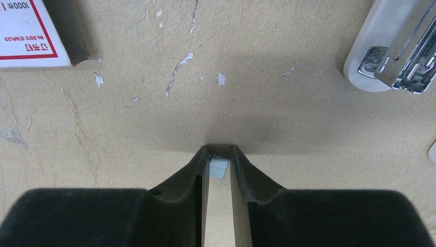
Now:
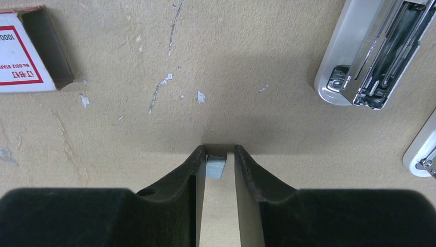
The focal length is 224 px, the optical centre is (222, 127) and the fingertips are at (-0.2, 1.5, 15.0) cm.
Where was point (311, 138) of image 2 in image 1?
[334, 127]
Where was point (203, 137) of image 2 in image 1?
[221, 122]
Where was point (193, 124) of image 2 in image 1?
[211, 109]
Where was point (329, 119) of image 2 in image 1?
[354, 107]
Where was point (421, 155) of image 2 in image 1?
out of view
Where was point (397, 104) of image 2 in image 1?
[430, 92]
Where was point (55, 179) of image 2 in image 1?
[65, 163]
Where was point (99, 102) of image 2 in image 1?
[114, 82]
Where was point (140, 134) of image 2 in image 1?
[154, 117]
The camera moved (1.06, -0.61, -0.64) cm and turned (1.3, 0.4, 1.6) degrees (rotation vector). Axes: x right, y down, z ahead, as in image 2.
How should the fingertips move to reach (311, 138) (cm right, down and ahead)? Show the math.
Same point in image 1: (334, 127)
Lens distortion: small
With the camera's turn undone = (334, 127) rotated by (-1.3, -0.4, -1.6) degrees = (332, 129)
Parallax in x = 332 - 311 = 21 px
Pixels from centre = 332 - 222 = 110 px
Depth = (focal length * move right - pixels from centre * move ahead) / parallax = (224 * 1.06 - 110 * (-0.64)) / 21 = (237.44 - (-70.4)) / 21 = 307.84 / 21 = 14.7 cm
Right of the camera = (x - centre x) * depth / focal length = (311 - 222) * 14.7 / 224 = 5.8 cm
Down from the camera = (y - centre y) * depth / focal length = (138 - 127) * 14.7 / 224 = 0.7 cm
From the fingertips = (right, down, depth) - fingertips = (5.8, 0.7, 14.7) - (-0.2, 1.5, 15.0) = (6.0, -0.8, -0.3) cm
Is that point where the fingertips would close? no
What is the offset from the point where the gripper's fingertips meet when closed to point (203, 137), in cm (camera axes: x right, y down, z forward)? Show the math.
Same point in image 1: (221, 122)
Lens distortion: small
With the camera's turn undone = (221, 122) rotated by (-1.3, -0.4, -1.6) degrees = (219, 127)
Parallax in x = 219 - 203 = 16 px
Pixels from centre = 219 - 222 = -3 px
Depth = (focal length * move right - pixels from centre * move ahead) / parallax = (224 * 1.06 - (-3) * (-0.64)) / 16 = (237.44 - 1.92) / 16 = 235.52 / 16 = 14.7 cm
Right of the camera = (x - centre x) * depth / focal length = (203 - 222) * 14.7 / 224 = -1.2 cm
Down from the camera = (y - centre y) * depth / focal length = (137 - 127) * 14.7 / 224 = 0.7 cm
From the fingertips = (right, down, depth) - fingertips = (-1.2, 0.7, 14.7) - (-0.2, 1.5, 15.0) = (-1.0, -0.8, -0.3) cm
Is that point where the fingertips would close? maybe
